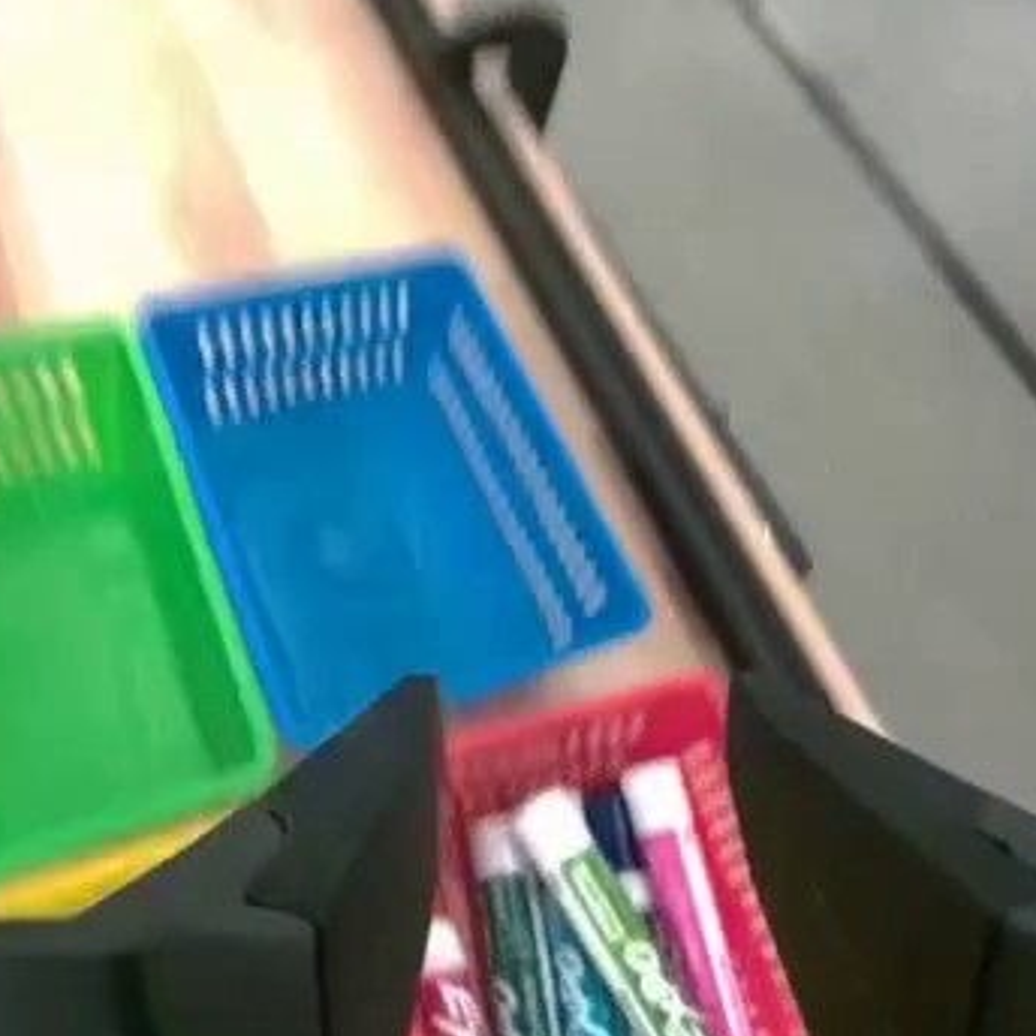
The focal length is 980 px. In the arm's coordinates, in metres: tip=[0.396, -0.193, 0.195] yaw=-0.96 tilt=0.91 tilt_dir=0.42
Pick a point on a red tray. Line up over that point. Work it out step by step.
Red tray: pixel (570, 745)
Going straight down, the gripper lands at: (358, 949)
Error right in the picture ~ 0.053 m
Error up in the picture ~ 0.052 m
Picture right, in the arm's axes = (cos(yaw), sin(yaw)) = (cos(-0.96), sin(-0.96)) = (0.574, -0.819)
Picture up, in the arm's axes = (-sin(yaw), cos(yaw)) = (0.819, 0.574)
Move = error right * picture right + error up * picture up = 0.053 * (0.574, -0.819) + 0.052 * (0.819, 0.574) = (0.073, -0.014) m
Goal = tip + move = (0.396, -0.193) + (0.073, -0.014) = (0.469, -0.207) m
Distance to move = sqrt(0.073**2 + (-0.014)**2) = 0.074 m
Lined up before the move (within 0.02 m)? 0.074 >= 0.02, so no
